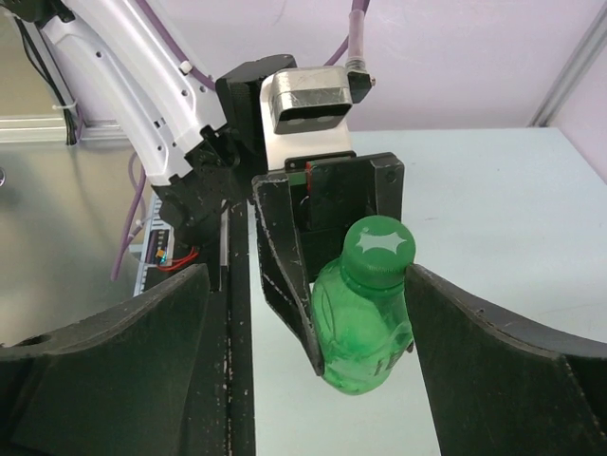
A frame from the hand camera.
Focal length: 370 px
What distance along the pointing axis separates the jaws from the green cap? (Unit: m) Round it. roughly 0.01 metres
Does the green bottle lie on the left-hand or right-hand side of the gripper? right
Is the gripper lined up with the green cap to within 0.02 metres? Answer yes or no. no
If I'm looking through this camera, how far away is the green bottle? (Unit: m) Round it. roughly 0.17 metres
